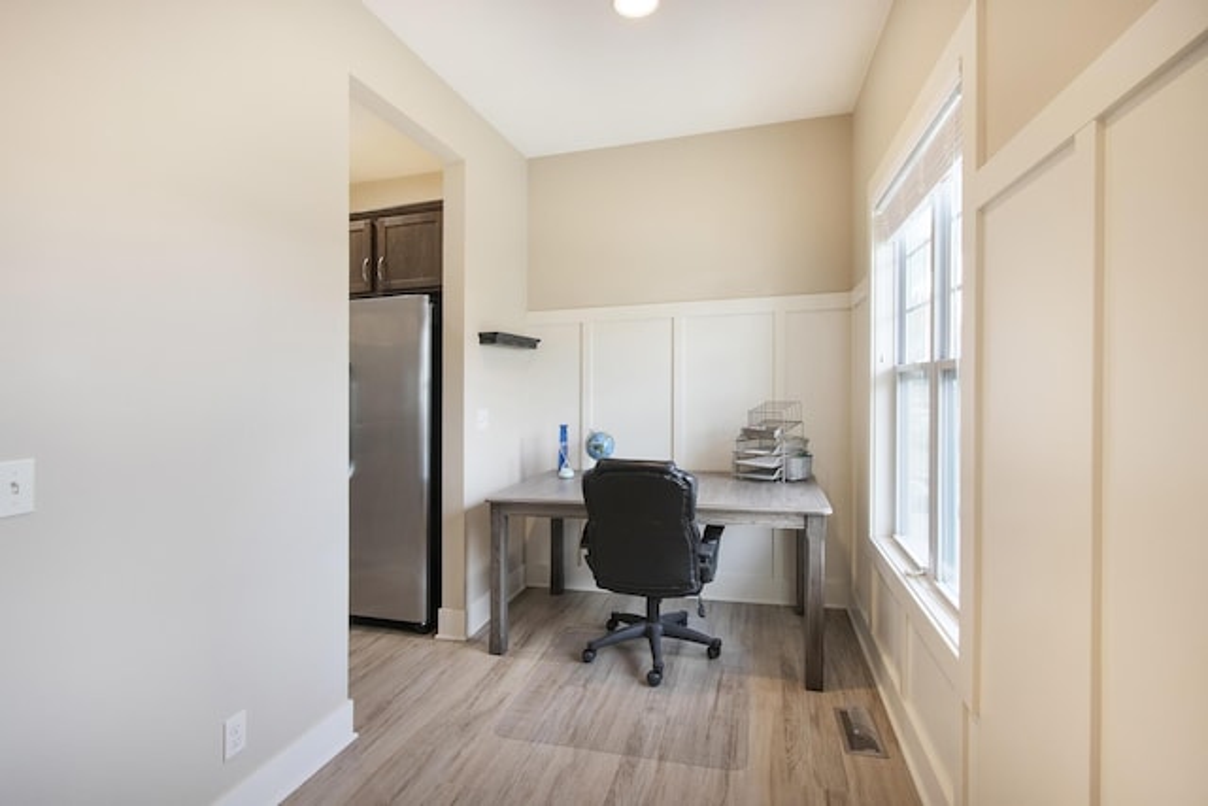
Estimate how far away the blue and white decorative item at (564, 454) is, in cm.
330.3
